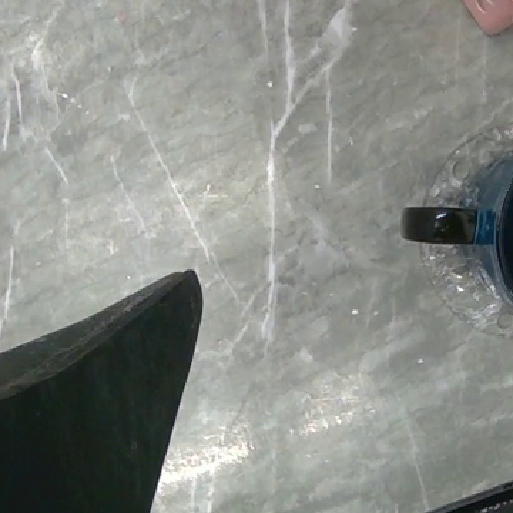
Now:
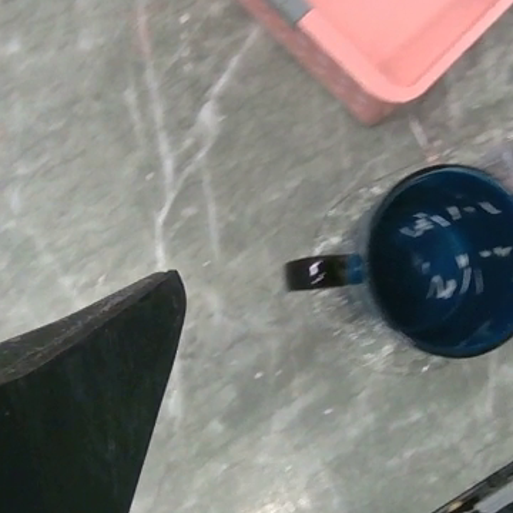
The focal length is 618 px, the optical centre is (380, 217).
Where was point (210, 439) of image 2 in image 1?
[297, 367]
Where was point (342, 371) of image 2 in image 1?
[442, 322]
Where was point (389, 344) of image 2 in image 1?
[495, 303]
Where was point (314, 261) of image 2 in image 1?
[438, 212]
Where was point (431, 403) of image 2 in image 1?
out of view
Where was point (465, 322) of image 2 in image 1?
out of view
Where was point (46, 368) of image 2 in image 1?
on the gripper
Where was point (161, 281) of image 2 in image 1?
on the gripper
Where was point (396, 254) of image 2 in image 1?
out of view
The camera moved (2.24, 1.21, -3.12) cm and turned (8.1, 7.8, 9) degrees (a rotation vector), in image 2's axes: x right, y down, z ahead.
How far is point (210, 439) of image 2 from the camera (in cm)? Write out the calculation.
Same point in image 1: (297, 367)
Lens distortion: small
With the camera's turn undone = (297, 367) rotated by (-8.1, -7.8, -9) degrees = (237, 488)
Disparity in y = 488 - 439 = 49 px
Pixels from centre = 488 - 217 = 271 px
Depth = (focal length × move down - pixels from centre × move ahead) / disparity = (618 × 1.21 - 271 × (-3.12)) / 49 = (747.78 - (-845.52)) / 49 = 1593.3 / 49 = 32.5 cm
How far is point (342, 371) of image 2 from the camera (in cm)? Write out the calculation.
Same point in image 1: (442, 322)
Lens distortion: small
With the camera's turn undone = (442, 322) rotated by (-8.1, -7.8, -9) degrees = (382, 409)
Disparity in x = 382 - 342 = 40 px
Pixels from centre = 382 - 380 = 2 px
Depth = (focal length × move right - pixels from centre × move ahead) / disparity = (618 × 2.24 - 2 × (-3.12)) / 40 = (1384.32 - (-6.24)) / 40 = 1390.56 / 40 = 34.8 cm
